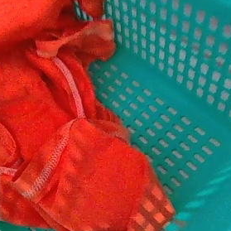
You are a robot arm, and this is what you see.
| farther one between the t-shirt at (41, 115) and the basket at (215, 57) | the t-shirt |
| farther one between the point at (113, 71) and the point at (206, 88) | the point at (113, 71) |
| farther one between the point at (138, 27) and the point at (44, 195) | the point at (138, 27) |
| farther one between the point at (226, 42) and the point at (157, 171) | the point at (157, 171) |
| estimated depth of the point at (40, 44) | 11.1 inches |
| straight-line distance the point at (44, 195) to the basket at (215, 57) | 6.2 inches |
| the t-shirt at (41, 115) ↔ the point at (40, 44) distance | 2.4 inches |
